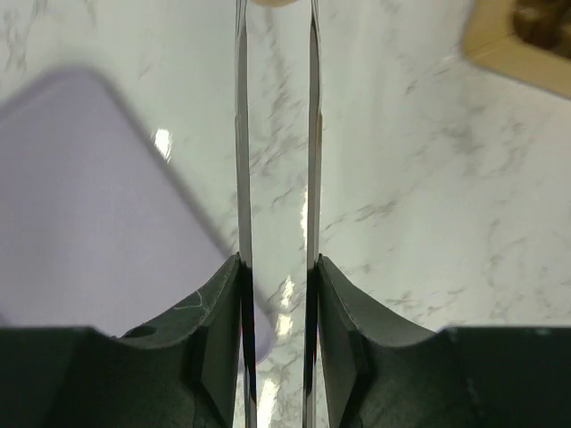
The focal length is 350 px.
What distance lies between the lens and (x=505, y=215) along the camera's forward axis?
0.32m

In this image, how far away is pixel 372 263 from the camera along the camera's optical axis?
1.063ft

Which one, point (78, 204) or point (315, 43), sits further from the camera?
point (78, 204)

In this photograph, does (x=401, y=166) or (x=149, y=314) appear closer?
(x=401, y=166)

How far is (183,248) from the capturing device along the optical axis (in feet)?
1.03

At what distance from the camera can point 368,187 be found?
308 mm

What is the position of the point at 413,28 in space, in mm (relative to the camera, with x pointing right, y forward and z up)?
(105, 279, 150)

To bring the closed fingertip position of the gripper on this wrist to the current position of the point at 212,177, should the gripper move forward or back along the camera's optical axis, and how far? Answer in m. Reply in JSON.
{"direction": "forward", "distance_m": 0.154}

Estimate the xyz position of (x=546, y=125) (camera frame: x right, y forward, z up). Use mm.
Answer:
(227, 298, 77)

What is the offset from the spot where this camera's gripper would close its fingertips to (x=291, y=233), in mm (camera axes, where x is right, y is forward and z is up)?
(9, 167, 4)

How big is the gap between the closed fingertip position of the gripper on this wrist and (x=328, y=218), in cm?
17.0

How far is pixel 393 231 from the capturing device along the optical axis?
0.32 m

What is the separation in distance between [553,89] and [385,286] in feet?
0.70

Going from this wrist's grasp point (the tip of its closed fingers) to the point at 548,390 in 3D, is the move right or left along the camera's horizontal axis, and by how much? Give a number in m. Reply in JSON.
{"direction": "right", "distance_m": 0.026}

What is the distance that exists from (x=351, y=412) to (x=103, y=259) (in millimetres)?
302

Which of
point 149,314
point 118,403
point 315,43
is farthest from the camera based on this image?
point 149,314

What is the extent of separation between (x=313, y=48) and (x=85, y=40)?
0.601ft

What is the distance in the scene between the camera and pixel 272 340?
13.25 inches

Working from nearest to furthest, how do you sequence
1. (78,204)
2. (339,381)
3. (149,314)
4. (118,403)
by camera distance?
(118,403), (339,381), (78,204), (149,314)

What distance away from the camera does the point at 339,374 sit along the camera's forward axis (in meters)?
0.08

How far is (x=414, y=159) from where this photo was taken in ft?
0.99

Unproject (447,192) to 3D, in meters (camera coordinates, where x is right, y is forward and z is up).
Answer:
(0.146, 0.310, 0.020)

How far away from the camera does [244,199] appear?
306 millimetres

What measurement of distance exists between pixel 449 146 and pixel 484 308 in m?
0.16

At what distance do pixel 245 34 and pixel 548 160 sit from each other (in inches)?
11.11

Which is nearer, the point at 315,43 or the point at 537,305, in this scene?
the point at 315,43

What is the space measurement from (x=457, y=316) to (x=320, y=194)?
18.2 cm
